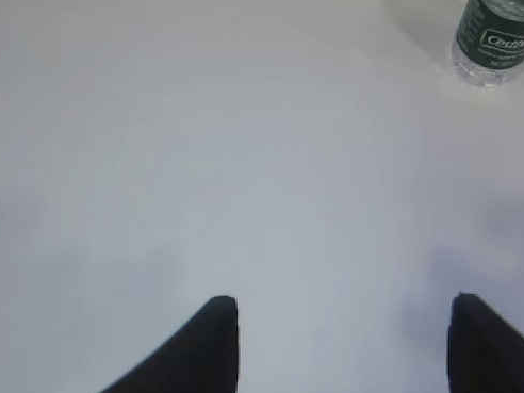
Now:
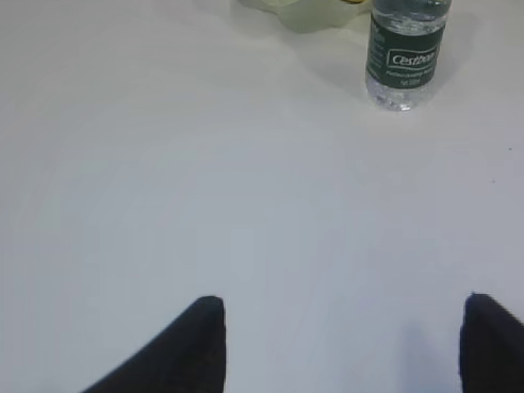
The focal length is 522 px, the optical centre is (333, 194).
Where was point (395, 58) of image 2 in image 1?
[491, 38]
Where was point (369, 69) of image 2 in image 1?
[458, 38]
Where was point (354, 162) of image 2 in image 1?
[423, 140]
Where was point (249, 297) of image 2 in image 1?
[301, 269]
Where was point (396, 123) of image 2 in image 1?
[476, 100]
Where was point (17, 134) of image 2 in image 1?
[94, 56]
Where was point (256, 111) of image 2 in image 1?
[331, 64]
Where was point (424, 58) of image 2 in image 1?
[523, 42]
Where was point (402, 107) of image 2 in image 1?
[485, 83]
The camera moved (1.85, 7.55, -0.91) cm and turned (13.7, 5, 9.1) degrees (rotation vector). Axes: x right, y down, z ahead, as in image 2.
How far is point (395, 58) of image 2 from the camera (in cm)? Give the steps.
In image 1: (491, 38)
Lens distortion: small
Corrected for the turn = (491, 38) rotated by (-13.7, -5, -9.1) degrees = (421, 151)
Shift in y = 151 - 58 = 93 px
Pixels from centre = 151 - 194 = -43 px
Depth = (focal length * move down - pixels from centre * move ahead) / shift = (522 * 7.55 - (-43) * (-0.91)) / 93 = (3941.1 - 39.13) / 93 = 3901.97 / 93 = 42.0 cm
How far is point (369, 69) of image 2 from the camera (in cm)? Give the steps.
In image 1: (458, 38)
Lens distortion: small
Corrected for the turn = (458, 38) rotated by (-13.7, -5, -9.1) degrees = (391, 155)
Shift in y = 155 - 69 = 86 px
Pixels from centre = 155 - 194 = -39 px
Depth = (focal length * move down - pixels from centre * move ahead) / shift = (522 * 7.55 - (-39) * (-0.91)) / 86 = (3941.1 - 35.49) / 86 = 3905.61 / 86 = 45.4 cm
